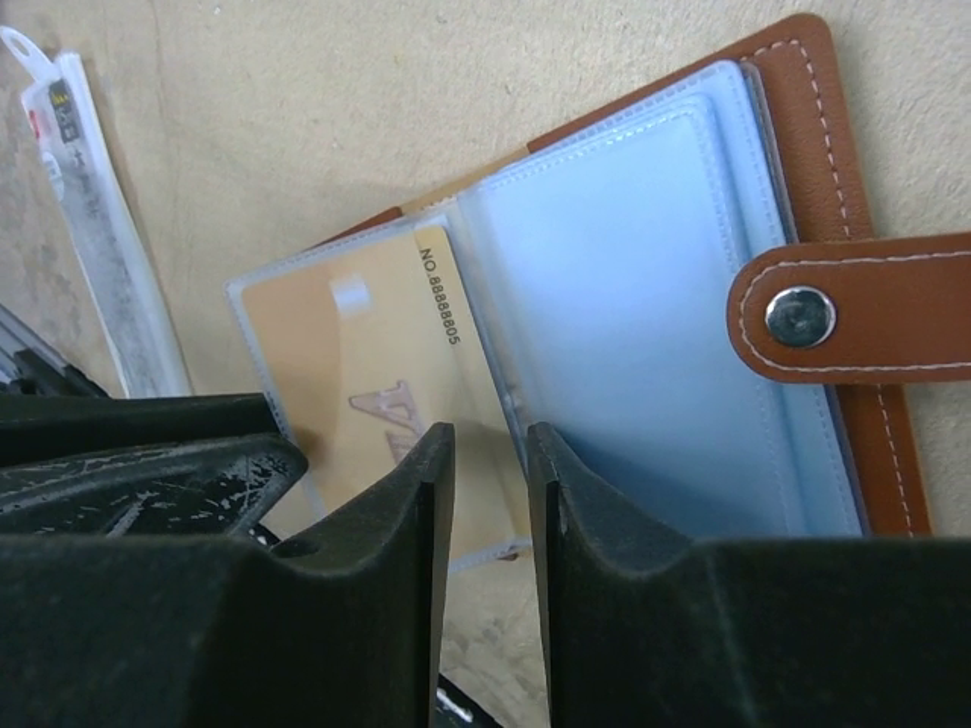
If the camera pans steadily, which direction, right or left, makes the brown card holder at <794, 53> drop out of view soonest?
Left.
In a horizontally flipped print of this photo, which half, right or left, should you tell a friend to check for the part of the brown card holder at <794, 53>?
Left.
